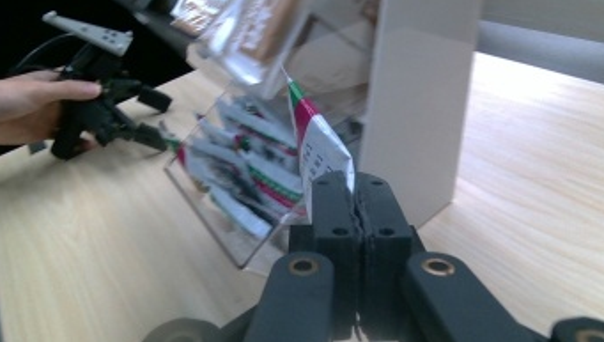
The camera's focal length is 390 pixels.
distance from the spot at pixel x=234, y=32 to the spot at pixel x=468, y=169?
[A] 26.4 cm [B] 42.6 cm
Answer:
A
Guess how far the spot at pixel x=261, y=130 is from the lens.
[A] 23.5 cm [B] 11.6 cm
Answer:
A
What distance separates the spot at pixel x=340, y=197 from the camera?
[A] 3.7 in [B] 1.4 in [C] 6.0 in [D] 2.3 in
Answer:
A
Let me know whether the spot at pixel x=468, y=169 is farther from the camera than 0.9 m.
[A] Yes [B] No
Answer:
B
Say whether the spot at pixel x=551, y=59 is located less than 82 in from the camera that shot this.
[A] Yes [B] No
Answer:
A
